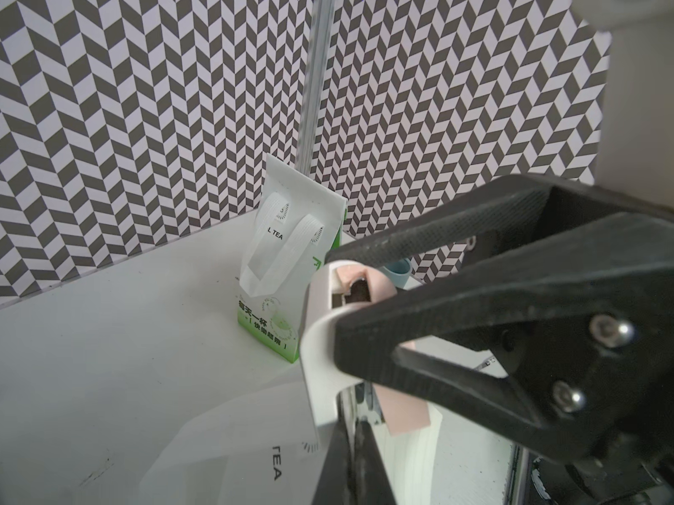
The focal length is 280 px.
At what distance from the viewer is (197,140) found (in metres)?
0.549

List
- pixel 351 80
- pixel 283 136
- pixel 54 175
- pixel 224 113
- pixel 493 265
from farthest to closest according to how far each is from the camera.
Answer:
pixel 283 136 > pixel 351 80 > pixel 224 113 > pixel 54 175 > pixel 493 265

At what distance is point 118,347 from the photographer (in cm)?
39.9

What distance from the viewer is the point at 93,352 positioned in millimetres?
386

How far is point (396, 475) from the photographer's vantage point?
0.098 m

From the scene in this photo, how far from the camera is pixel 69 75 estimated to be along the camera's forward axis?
1.228 feet

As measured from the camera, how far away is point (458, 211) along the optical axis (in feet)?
0.311

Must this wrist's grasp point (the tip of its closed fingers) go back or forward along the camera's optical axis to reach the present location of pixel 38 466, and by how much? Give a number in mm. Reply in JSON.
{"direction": "forward", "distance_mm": 197}

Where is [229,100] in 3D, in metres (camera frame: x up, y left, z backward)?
(0.272, 0.205, -0.565)

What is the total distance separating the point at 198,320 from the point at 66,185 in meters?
0.259

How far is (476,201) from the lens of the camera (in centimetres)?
9.8

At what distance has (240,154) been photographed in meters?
0.645

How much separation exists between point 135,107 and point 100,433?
422mm

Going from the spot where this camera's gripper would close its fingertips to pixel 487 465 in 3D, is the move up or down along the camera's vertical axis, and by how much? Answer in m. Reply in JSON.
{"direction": "down", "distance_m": 0.237}

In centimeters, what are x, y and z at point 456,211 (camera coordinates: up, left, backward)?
(1.3, -4.0, -9.5)

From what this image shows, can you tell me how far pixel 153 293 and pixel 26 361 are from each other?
160 millimetres

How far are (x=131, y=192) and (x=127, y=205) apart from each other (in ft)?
0.075

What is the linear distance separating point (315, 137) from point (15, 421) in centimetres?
72.1

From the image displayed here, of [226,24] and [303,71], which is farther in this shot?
[303,71]

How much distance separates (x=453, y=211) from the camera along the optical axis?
9.6 centimetres

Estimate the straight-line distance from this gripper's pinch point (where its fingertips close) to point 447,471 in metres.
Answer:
0.397

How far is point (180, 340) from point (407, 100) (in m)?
0.599

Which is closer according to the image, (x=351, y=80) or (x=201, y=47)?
(x=201, y=47)

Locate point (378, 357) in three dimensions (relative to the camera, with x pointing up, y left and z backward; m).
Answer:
(-0.027, -0.012, -0.075)

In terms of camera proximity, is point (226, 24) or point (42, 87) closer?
point (42, 87)

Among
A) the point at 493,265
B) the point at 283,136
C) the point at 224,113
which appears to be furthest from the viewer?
the point at 283,136

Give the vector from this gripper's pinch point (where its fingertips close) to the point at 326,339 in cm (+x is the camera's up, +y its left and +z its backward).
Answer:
(3.3, 0.4, 1.1)
